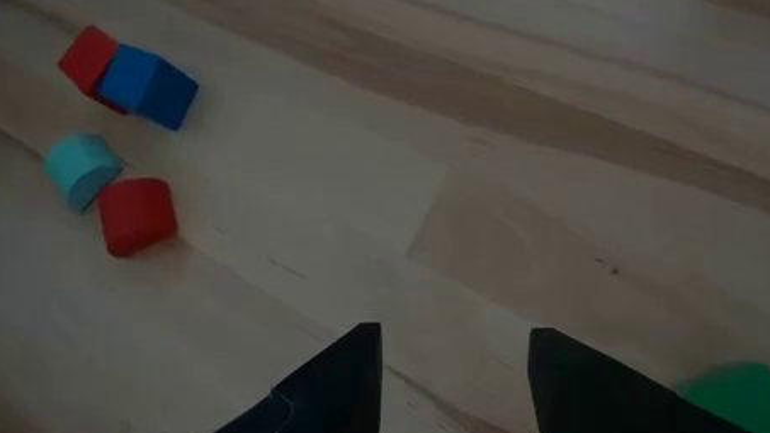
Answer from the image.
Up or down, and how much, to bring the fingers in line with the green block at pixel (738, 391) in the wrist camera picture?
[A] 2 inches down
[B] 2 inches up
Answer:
A
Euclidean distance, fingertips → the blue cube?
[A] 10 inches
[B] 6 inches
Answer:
A
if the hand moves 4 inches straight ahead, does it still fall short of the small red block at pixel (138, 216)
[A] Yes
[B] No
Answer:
A
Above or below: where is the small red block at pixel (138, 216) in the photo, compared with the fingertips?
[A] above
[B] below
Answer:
A
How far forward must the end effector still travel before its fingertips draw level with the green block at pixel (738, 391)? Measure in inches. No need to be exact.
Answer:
2 inches
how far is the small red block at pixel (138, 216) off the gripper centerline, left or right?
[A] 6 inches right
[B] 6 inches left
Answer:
B
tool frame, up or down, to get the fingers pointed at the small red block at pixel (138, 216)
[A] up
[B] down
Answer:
B
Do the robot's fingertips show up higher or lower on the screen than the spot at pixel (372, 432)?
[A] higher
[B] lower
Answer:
A
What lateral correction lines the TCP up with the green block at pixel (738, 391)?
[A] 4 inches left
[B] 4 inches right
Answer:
B
